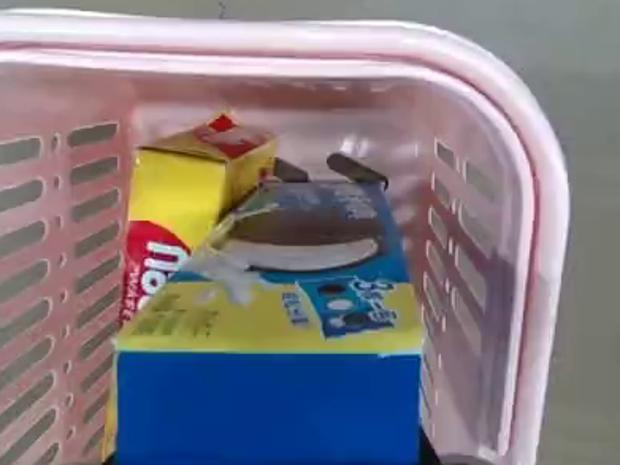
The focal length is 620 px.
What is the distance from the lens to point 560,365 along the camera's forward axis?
33.4 centimetres

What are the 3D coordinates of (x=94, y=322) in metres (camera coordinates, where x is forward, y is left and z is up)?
(0.300, 0.104, -0.043)

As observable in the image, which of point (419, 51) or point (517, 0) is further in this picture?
point (517, 0)

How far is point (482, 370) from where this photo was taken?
0.196 meters

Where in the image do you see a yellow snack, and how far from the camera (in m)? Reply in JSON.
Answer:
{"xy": [168, 213], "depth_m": 0.234}

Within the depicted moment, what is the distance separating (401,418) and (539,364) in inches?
2.74

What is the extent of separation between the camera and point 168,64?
0.159m

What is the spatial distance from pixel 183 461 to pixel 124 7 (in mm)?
251

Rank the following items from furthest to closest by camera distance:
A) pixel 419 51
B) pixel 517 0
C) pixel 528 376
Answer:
pixel 517 0 > pixel 528 376 > pixel 419 51

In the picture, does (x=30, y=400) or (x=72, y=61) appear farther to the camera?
(x=30, y=400)

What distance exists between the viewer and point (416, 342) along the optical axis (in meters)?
0.121

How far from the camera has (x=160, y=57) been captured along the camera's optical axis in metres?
0.159

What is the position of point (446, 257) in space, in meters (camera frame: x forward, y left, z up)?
(0.257, -0.057, -0.010)

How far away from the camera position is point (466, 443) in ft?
0.687

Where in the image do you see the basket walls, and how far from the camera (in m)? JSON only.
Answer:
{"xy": [511, 213], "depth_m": 0.168}

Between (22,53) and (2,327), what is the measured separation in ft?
0.370

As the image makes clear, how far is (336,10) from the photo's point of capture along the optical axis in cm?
29.5

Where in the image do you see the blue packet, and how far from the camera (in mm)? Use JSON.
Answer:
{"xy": [270, 426], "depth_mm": 120}

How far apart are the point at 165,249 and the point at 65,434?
11.1 centimetres

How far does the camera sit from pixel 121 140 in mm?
309
